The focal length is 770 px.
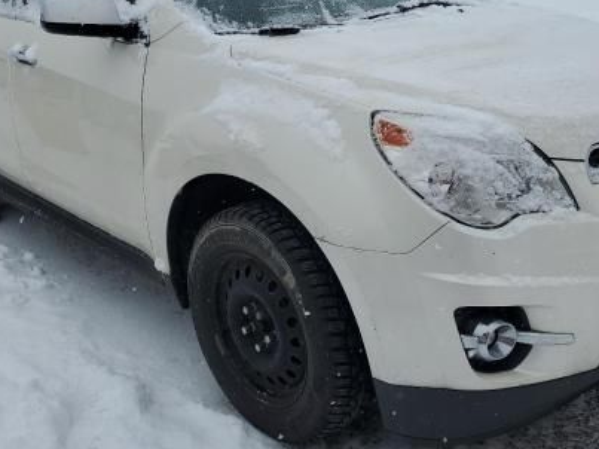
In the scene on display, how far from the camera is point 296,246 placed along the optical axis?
220cm

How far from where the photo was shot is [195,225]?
275 cm

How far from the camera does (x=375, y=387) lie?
7.05ft

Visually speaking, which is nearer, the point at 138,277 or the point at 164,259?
the point at 164,259

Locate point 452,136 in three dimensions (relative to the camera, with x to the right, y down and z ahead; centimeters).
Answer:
(39, -23, 196)

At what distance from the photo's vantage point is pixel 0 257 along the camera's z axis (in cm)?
408

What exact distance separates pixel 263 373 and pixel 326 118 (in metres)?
0.90

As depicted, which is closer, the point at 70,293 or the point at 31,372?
the point at 31,372

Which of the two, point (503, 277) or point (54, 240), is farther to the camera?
point (54, 240)

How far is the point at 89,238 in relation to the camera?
10.7 ft

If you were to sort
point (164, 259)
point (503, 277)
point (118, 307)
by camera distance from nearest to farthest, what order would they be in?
point (503, 277), point (164, 259), point (118, 307)

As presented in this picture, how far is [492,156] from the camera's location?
6.36 ft

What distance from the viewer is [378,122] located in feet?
6.64

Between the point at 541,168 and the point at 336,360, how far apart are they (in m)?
0.78

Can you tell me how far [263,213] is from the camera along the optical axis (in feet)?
7.55

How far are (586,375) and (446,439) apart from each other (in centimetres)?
41

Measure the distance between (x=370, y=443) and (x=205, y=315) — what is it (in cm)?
70

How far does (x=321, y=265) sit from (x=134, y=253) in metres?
1.08

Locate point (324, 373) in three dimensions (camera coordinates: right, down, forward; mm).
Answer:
(73, 430, 2233)

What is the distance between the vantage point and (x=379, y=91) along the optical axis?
211cm

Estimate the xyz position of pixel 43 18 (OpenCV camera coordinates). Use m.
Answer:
(-0.92, -0.74, 2.77)

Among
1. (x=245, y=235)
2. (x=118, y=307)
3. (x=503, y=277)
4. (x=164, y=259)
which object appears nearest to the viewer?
(x=503, y=277)

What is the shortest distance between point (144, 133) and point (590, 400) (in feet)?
5.98
